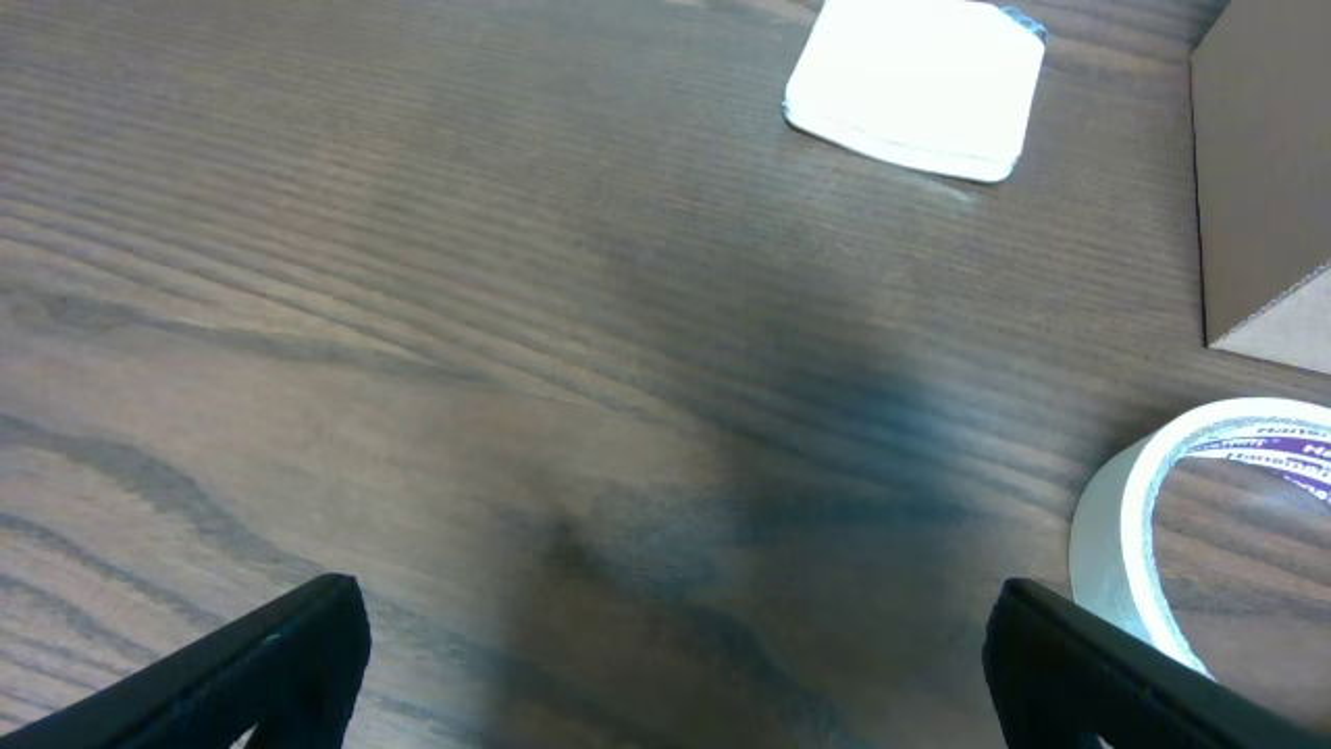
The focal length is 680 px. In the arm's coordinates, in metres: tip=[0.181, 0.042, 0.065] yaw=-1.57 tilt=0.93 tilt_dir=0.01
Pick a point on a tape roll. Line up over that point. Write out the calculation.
Tape roll: pixel (1269, 433)
Spot straight below the gripper: (669, 660)
Offset right in the picture ~ 0.152 m
Offset up in the picture ~ 0.053 m
Picture right, in the arm's axes = (cos(yaw), sin(yaw)) = (cos(-1.57), sin(-1.57)) = (0.001, -1.000)
Picture up, in the arm's axes = (-sin(yaw), cos(yaw)) = (1.000, 0.001)
Move = offset right * picture right + offset up * picture up = 0.152 * (0.001, -1.000) + 0.053 * (1.000, 0.001) = (0.053, -0.152) m
Target = tip + move = (0.181, 0.042) + (0.053, -0.152) = (0.234, -0.110) m
Length of the move = sqrt(0.053**2 + (-0.152)**2) = 0.161 m
Lined up to begin with (within 0.02 m)? 0.161 >= 0.02, so no
